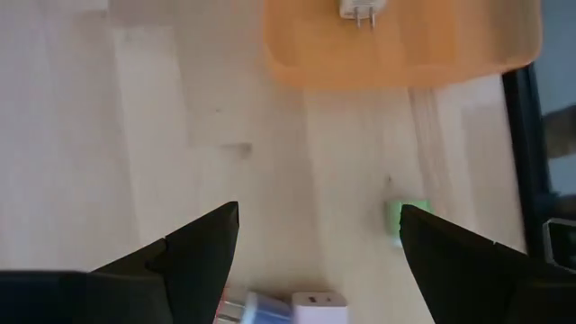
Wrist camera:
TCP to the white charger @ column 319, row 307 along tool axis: 69mm.
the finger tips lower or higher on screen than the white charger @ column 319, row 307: Higher.
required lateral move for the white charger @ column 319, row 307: Right.
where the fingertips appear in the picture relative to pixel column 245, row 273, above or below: Above.
